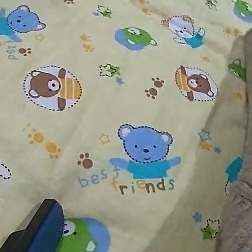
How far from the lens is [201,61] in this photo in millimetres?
204

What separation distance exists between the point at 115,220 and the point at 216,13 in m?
0.197

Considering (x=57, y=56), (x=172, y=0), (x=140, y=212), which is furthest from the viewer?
(x=172, y=0)

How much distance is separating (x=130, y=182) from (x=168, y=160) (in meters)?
0.026

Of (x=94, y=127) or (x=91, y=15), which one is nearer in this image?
(x=94, y=127)

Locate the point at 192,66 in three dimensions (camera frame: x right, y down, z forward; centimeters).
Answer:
(4.8, -4.3, 19.8)

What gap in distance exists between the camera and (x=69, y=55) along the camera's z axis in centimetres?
16.9

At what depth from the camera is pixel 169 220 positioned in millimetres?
132

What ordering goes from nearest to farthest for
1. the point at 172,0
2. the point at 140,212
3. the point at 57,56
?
the point at 140,212
the point at 57,56
the point at 172,0

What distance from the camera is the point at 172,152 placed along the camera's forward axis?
6.05 inches

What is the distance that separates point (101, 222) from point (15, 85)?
0.277ft

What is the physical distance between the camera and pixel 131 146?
148mm

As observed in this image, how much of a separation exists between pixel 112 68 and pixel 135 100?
2.6 centimetres

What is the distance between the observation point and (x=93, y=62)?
17.2 cm

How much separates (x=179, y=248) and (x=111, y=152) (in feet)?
0.190

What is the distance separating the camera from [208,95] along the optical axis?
0.612 ft

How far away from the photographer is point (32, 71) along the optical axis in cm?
15.4

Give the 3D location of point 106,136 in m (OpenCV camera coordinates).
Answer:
(-0.010, 0.005, 0.147)

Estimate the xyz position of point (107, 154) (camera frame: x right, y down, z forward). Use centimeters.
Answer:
(-0.9, 1.4, 14.1)

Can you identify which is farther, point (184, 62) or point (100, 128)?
point (184, 62)

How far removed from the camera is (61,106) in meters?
0.148

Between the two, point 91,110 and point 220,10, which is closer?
point 91,110

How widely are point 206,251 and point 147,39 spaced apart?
147mm
